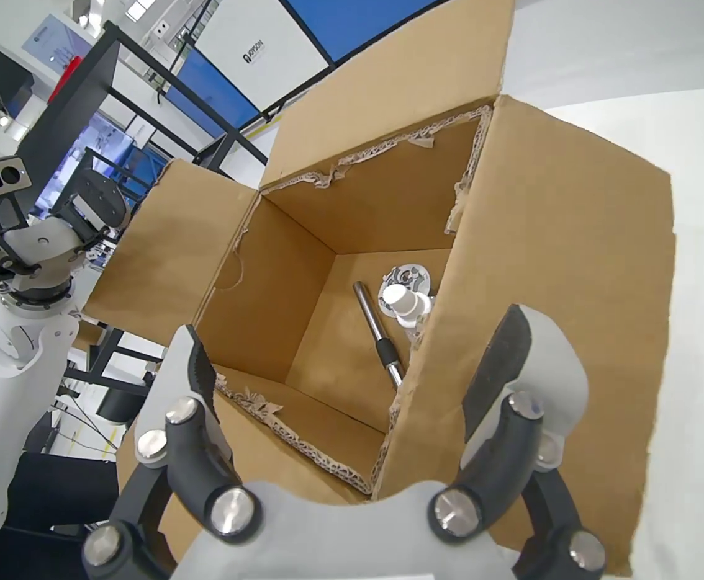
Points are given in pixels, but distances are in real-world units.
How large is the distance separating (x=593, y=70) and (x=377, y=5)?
1.735 m

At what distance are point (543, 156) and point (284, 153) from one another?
30.4 centimetres

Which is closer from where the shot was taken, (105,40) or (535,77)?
(105,40)

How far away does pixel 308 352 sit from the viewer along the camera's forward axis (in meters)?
0.464

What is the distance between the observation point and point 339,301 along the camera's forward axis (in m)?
0.464

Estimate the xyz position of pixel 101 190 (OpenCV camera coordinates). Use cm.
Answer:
(-24.7, -9.6, 29.2)

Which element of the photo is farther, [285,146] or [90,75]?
[90,75]

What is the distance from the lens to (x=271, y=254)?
0.437 metres

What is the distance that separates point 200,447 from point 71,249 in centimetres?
34.4

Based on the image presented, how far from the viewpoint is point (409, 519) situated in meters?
0.060

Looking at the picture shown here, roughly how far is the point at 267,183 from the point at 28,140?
2.176 feet

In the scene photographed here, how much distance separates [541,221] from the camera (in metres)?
0.173

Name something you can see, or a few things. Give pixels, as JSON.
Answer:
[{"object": "box", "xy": [559, 227]}, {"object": "spray bottle", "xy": [402, 302]}]

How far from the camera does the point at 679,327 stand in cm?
19.6

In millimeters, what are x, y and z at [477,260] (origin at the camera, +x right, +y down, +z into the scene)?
(69, -14, 166)

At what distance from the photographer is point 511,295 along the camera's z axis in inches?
6.47

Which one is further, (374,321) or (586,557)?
(374,321)

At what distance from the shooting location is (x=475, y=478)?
2.56 inches
